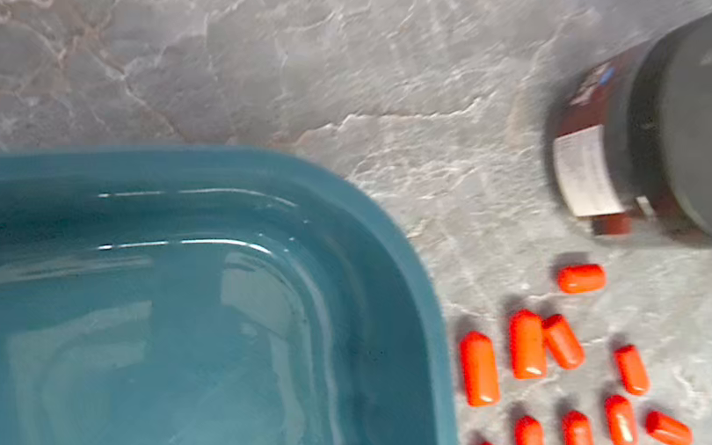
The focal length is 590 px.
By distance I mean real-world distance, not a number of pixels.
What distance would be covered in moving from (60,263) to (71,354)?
0.026 meters

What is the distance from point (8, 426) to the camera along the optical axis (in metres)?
0.174

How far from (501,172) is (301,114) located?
0.252 ft

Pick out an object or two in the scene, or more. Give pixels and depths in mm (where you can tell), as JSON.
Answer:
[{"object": "scattered sleeves", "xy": [578, 440], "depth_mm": 217}, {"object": "storage box", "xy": [32, 167]}]

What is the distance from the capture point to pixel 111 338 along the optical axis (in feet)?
0.596

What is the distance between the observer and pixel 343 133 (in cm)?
20.6

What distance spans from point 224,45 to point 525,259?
0.423ft

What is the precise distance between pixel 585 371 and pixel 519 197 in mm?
69

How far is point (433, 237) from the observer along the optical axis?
0.213m

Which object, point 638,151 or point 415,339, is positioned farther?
point 638,151

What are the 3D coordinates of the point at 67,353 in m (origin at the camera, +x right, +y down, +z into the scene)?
(-0.086, 0.037, 0.179)

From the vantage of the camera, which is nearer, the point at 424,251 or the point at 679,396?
the point at 424,251

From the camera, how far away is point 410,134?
0.695ft

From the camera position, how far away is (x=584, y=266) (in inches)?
8.85

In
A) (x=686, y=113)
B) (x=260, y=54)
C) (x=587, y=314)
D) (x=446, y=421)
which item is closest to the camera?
(x=446, y=421)

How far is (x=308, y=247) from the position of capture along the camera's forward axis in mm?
189

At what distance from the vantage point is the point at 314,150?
0.203 metres

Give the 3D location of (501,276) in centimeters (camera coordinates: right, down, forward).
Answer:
(5.5, 1.9, 21.9)
